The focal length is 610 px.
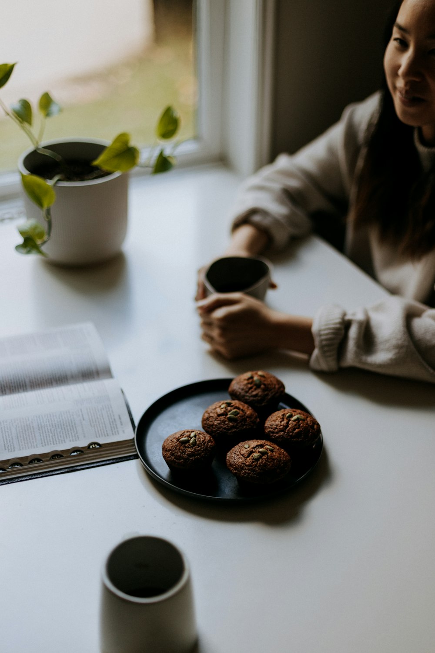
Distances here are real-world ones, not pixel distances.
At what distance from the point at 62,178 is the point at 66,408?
47 cm

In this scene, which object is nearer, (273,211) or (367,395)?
(367,395)

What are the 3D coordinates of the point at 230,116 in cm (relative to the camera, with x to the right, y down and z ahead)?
(3, -51, 150)

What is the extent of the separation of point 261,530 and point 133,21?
136cm

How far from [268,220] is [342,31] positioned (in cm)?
53

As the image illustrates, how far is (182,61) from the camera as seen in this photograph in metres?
1.58

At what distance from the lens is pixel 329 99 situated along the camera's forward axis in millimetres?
1451

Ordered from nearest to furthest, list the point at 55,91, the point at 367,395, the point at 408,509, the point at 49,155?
the point at 408,509 → the point at 367,395 → the point at 49,155 → the point at 55,91

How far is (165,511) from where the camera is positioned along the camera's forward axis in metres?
0.70

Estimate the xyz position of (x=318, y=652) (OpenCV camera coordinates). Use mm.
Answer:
(93, 301, 567)

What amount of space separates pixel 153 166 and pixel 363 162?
41 centimetres

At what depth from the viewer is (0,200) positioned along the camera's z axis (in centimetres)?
139

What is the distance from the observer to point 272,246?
122 centimetres

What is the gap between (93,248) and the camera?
1.12 metres

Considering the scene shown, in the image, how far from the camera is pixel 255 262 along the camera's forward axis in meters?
1.03

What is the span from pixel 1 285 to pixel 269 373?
21.0 inches

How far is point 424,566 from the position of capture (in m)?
0.65

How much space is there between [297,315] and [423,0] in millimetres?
490

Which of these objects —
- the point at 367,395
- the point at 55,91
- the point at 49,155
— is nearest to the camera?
the point at 367,395

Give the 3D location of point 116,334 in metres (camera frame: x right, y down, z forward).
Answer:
(-0.16, 0.01, 0.98)

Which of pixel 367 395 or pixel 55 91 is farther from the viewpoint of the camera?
pixel 55 91

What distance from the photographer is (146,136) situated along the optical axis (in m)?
1.65

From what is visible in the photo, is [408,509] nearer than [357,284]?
Yes
